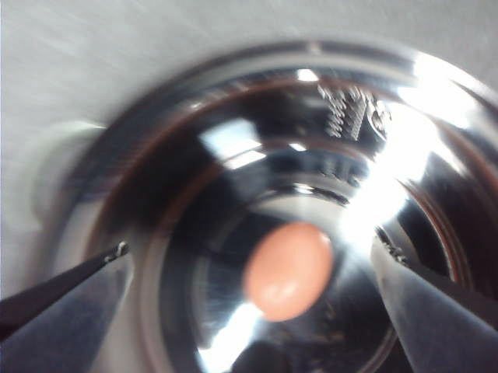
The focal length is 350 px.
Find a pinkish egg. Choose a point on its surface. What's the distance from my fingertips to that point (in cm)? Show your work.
Where the fingertips would meet: at (254, 252), depth ≈ 13.4 cm
Pinkish egg: at (288, 270), depth ≈ 18.7 cm
Ahead = object depth - fingertip depth = 18.7 - 13.4 = 5.3 cm
Right of the fingertips ≈ 1.8 cm
Down from the fingertips ≈ 2.0 cm
Distance = √(ahead² + right² + down²) = √(5.3² + 1.8² + 2.0²) = 5.9 cm
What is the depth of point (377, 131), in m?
0.19
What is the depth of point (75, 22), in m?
0.40
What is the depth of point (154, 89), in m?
0.18
